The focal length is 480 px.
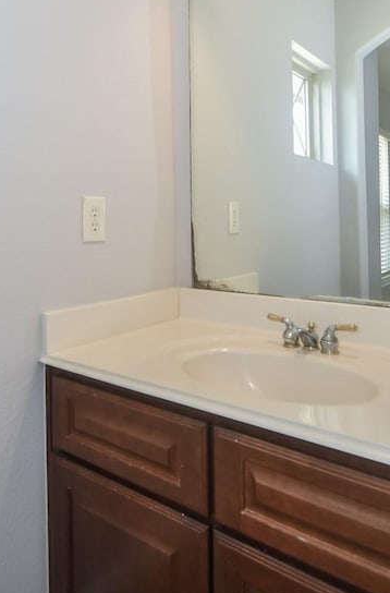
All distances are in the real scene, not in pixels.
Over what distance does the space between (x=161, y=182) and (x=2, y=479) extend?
0.94m

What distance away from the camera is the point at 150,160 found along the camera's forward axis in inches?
58.4

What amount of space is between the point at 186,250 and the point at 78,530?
2.76ft

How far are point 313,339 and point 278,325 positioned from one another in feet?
0.55

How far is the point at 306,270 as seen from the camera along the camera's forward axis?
4.66 ft

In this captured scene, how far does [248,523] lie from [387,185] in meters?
0.87

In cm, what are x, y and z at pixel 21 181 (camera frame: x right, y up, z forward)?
(-43, 28, 111)

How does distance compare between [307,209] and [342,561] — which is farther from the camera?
[307,209]

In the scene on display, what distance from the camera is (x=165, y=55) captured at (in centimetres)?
149

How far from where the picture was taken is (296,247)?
4.76 ft

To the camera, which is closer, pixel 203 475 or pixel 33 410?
pixel 203 475

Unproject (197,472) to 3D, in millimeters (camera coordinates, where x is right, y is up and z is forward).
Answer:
(-1, -315, 971)

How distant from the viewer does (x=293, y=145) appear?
142 centimetres

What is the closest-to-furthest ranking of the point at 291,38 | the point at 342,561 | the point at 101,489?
the point at 342,561 → the point at 101,489 → the point at 291,38

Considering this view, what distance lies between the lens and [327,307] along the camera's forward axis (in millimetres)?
1361

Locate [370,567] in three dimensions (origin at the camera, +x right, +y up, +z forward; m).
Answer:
(0.25, -0.38, 0.81)

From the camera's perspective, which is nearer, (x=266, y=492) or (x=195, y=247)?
(x=266, y=492)

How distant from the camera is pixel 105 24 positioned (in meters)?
1.25

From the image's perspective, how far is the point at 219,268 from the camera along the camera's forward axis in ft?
5.20

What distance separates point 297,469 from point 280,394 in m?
0.43

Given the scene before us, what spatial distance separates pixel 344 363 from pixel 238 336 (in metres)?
0.33

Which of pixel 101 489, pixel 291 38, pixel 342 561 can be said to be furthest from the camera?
pixel 291 38

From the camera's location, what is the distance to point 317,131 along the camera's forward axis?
1.37 meters
